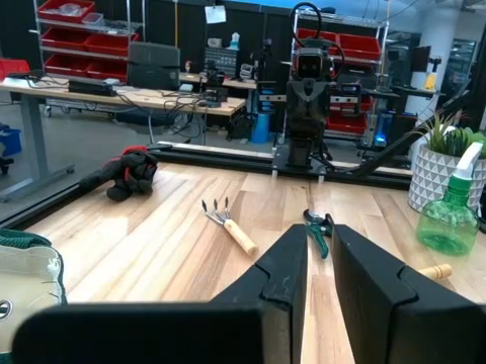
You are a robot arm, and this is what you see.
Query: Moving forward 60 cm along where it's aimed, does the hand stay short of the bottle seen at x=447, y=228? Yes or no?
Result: no
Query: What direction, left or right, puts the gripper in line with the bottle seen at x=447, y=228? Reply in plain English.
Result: Right, no doubt.
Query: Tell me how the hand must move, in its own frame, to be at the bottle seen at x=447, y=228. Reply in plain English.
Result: It's 22.2 cm to the right, 17.2 cm down and 34.2 cm forward.
